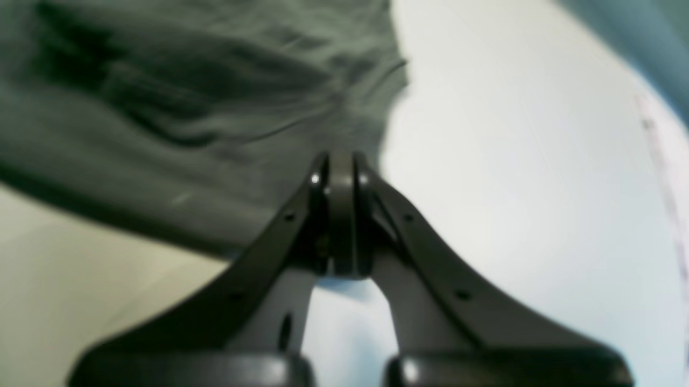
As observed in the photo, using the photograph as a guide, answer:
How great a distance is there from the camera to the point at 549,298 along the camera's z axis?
24.2 centimetres

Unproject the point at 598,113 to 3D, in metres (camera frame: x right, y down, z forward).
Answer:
(0.368, -0.117, 0.424)

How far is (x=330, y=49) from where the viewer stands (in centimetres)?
22.7

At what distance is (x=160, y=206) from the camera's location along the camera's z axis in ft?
0.475

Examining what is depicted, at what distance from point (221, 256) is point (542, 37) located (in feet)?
1.705

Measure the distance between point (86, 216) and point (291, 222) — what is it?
4.44 inches

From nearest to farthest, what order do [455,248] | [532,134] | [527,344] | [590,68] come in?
[527,344] → [455,248] → [532,134] → [590,68]

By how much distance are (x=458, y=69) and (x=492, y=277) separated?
205 mm

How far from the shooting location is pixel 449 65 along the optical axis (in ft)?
0.967

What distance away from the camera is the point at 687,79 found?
0.669 metres

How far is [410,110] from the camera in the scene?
0.809 feet

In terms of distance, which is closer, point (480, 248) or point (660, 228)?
point (480, 248)

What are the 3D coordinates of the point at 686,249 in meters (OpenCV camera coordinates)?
(0.471, 0.077, 0.398)

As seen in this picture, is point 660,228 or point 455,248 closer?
point 455,248

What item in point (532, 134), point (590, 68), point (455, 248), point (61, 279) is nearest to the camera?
point (61, 279)

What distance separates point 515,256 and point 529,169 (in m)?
0.102

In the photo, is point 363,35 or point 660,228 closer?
point 363,35

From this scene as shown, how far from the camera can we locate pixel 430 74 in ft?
0.903

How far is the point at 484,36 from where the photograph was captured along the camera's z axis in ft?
1.149

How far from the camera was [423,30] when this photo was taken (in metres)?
0.296

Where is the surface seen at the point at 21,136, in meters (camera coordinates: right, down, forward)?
(-0.145, -0.026, 0.129)

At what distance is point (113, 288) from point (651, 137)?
28.91 inches

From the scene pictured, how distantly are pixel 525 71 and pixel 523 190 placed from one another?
0.181 metres
